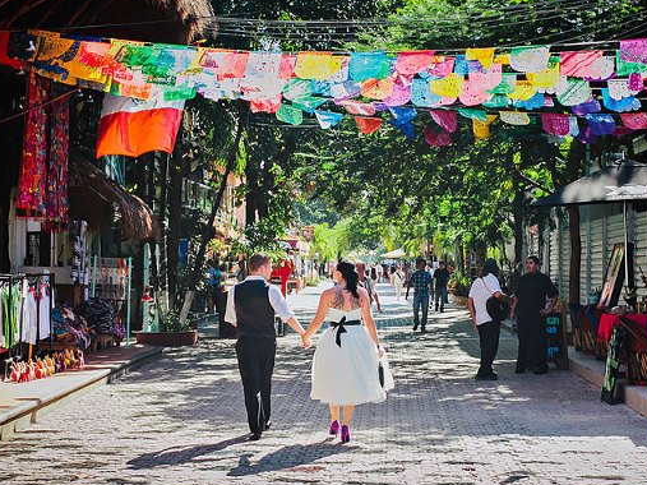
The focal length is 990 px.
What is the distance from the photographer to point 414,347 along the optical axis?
21.8 m

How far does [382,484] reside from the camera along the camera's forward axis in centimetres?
759

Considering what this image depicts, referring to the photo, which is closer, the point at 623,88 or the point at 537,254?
the point at 623,88

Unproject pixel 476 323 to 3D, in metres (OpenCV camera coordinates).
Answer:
(2.45, 1.30, 15.72)

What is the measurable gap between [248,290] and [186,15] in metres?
6.06

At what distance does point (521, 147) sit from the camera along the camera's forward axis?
1984 cm

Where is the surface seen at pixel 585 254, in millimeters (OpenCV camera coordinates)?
(7764, 359, 29097)

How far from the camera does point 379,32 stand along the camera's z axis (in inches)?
850

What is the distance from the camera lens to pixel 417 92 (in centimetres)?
1203

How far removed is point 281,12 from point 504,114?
13569 millimetres

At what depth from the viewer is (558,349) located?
16.9 meters

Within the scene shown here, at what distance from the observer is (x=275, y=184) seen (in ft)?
108

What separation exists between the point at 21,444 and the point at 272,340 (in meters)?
2.68

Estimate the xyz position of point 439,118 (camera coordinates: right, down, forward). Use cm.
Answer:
(153, -163, 1296)

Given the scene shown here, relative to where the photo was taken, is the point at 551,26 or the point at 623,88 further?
the point at 551,26

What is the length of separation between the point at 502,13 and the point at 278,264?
1692 centimetres

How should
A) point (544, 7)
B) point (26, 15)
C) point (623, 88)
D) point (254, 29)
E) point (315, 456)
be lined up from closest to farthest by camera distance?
point (315, 456)
point (623, 88)
point (26, 15)
point (544, 7)
point (254, 29)

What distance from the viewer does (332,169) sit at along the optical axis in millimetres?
23771

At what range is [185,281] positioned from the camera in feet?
92.0

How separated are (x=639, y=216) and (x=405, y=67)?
12941 mm

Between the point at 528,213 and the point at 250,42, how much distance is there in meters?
8.98

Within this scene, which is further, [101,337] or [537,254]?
[537,254]

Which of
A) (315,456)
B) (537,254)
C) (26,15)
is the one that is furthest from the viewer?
(537,254)
